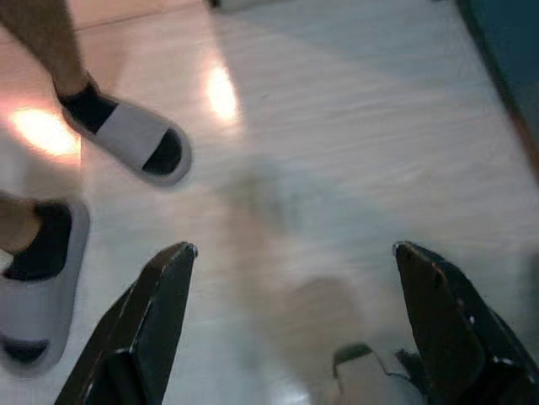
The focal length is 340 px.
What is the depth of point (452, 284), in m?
0.080
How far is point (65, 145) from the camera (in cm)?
62.1
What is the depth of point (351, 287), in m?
0.532
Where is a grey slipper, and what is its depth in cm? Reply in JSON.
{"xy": [131, 134], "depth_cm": 56.3}
